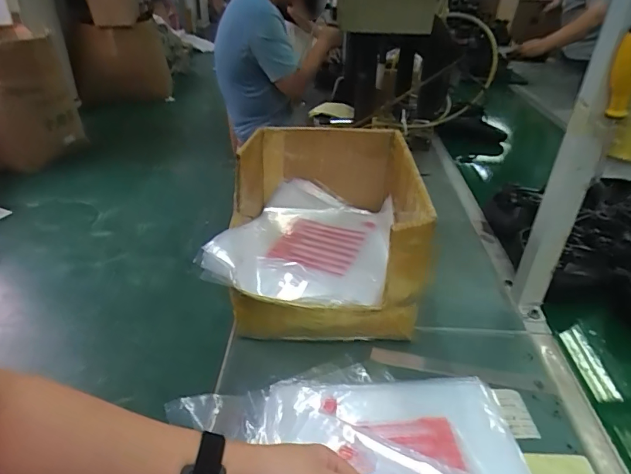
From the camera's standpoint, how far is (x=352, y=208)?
96.2 cm

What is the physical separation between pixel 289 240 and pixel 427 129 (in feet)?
1.74

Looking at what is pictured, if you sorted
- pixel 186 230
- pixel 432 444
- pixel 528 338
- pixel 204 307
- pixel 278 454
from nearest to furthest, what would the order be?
pixel 278 454 < pixel 432 444 < pixel 528 338 < pixel 204 307 < pixel 186 230

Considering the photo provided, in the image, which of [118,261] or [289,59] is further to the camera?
[118,261]

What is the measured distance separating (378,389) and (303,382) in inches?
4.27

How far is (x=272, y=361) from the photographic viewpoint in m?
0.69

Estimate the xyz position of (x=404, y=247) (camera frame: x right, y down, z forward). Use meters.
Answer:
(0.122, 0.015, 0.605)

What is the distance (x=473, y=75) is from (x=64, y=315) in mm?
1777

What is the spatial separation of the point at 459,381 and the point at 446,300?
174mm

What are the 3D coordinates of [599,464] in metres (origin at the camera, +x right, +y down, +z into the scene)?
(0.354, 0.283, 0.549)

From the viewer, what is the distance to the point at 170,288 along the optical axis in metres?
1.74

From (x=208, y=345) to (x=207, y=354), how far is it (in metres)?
0.04

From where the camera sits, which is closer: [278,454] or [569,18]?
[278,454]

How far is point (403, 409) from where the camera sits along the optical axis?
0.61 meters

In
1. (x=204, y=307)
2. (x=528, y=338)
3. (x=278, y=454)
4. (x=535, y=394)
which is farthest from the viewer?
(x=204, y=307)

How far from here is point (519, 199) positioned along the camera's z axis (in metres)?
0.93

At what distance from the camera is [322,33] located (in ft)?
4.78

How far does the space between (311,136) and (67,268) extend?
4.856 ft

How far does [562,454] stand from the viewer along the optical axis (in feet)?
1.84

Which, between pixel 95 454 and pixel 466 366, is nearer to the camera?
pixel 95 454

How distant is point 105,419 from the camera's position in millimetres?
352

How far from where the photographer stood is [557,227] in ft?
2.21

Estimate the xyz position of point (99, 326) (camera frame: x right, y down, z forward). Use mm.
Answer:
(-880, 365, 1800)
